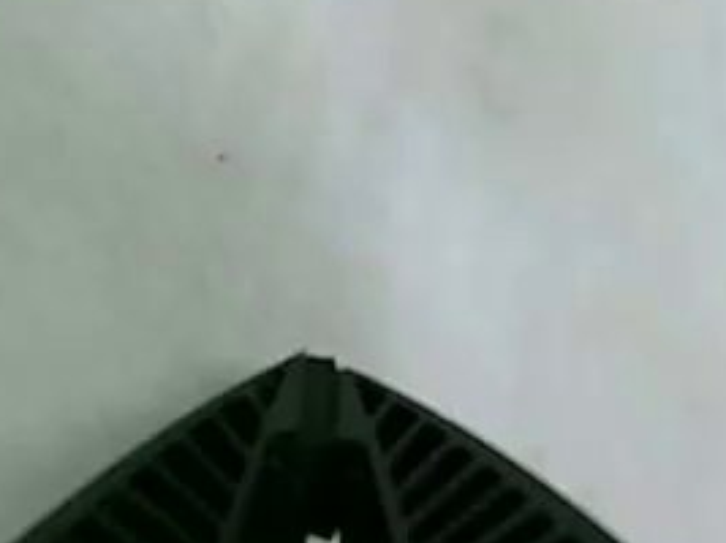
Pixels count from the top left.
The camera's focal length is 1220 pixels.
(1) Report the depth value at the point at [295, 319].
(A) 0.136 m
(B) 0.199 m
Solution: (A)
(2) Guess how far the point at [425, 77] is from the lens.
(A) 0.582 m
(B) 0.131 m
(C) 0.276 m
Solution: (B)
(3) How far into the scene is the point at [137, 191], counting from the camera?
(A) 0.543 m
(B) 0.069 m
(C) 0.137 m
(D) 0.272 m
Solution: (C)
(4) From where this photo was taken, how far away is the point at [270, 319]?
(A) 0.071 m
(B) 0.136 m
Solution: (B)
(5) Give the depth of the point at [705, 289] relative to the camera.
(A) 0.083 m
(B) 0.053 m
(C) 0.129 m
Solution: (C)
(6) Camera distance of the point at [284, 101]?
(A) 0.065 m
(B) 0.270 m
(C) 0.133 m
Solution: (C)
